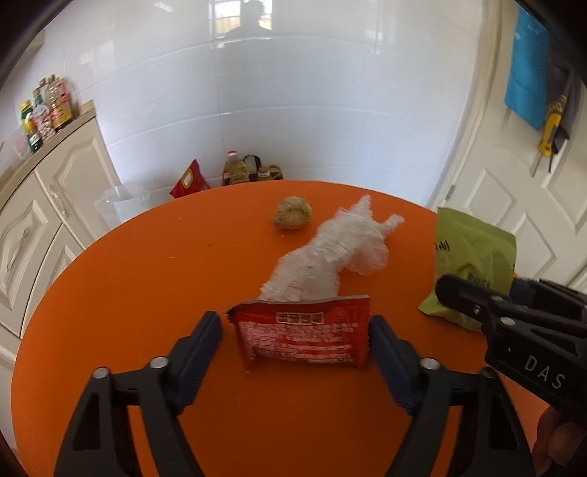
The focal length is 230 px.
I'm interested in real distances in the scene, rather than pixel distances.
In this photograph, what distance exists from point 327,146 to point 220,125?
19.23 inches

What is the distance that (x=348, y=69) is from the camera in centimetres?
69.3

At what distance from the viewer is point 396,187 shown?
4.007 feet

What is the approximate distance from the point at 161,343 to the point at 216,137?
93.5 cm

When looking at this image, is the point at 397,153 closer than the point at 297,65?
No

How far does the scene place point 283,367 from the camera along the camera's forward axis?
0.136 meters

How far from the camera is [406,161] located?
1078 millimetres

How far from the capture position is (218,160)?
94.7 centimetres

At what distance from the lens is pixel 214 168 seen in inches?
38.28

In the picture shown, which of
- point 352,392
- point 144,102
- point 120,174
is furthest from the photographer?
point 120,174

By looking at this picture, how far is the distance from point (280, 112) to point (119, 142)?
0.754 m

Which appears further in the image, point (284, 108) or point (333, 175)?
point (333, 175)

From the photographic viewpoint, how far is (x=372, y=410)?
4.59 inches

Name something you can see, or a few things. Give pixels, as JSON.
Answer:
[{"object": "crumpled clear plastic glove", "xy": [330, 253]}, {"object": "red wrapper", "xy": [305, 338]}]

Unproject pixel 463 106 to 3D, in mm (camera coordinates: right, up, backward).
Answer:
(929, 759, -786)

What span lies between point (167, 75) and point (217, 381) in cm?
98.4

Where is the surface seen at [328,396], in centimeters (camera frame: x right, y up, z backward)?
(2.4, -9.8, -12.5)

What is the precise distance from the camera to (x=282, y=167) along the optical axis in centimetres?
103.4
